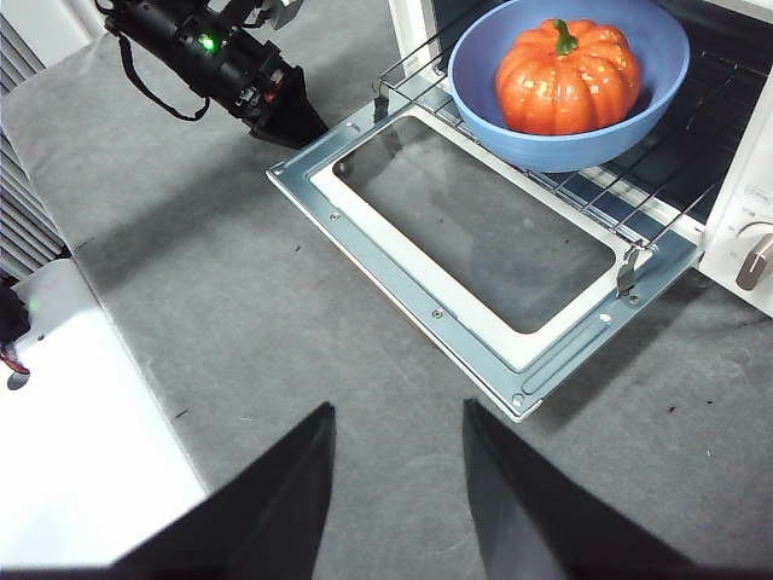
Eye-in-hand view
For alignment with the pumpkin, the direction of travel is right.
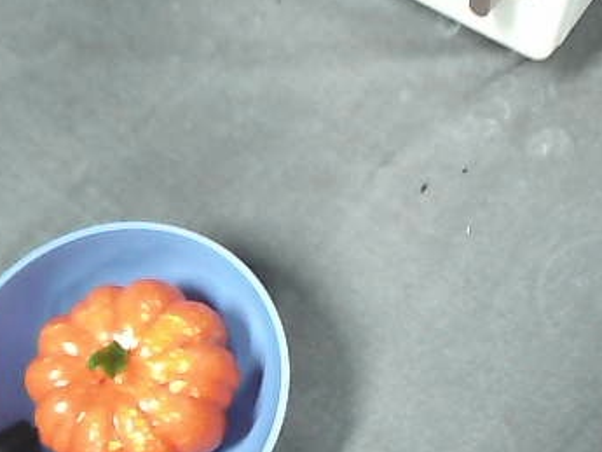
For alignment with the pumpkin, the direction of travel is left.
